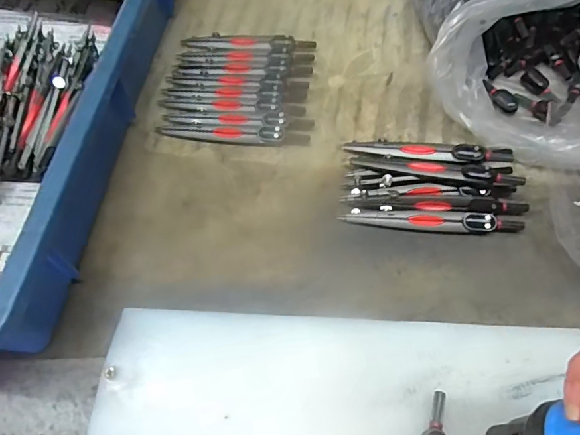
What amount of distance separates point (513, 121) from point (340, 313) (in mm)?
234

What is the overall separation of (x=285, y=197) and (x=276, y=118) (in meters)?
0.073

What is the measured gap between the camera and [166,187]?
0.364m

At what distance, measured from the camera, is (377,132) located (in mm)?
387

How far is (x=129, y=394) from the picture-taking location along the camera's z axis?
0.904 feet

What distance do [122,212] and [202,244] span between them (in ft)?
0.233

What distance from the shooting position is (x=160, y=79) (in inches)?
16.68

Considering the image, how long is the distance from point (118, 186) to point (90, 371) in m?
0.144

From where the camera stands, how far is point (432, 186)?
0.342 meters

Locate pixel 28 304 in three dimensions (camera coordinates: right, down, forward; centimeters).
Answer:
(-14.8, 4.9, 25.3)

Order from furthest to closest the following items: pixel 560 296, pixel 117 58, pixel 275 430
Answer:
pixel 117 58, pixel 560 296, pixel 275 430

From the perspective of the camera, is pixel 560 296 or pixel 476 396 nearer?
pixel 476 396

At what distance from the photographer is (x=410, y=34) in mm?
448

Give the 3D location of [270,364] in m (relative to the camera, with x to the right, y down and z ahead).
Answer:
(-0.012, 0.093, 0.284)

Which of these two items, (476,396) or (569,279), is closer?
(476,396)

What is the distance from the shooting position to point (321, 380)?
27.9 cm

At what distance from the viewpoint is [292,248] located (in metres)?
0.334

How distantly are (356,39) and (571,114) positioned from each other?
206 millimetres

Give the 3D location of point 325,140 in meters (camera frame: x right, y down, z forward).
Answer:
(0.030, -0.066, 0.383)

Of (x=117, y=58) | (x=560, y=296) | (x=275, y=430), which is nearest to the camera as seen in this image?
(x=275, y=430)

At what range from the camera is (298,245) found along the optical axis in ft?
1.102

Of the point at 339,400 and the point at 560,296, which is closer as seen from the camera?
the point at 339,400

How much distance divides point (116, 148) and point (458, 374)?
308 mm
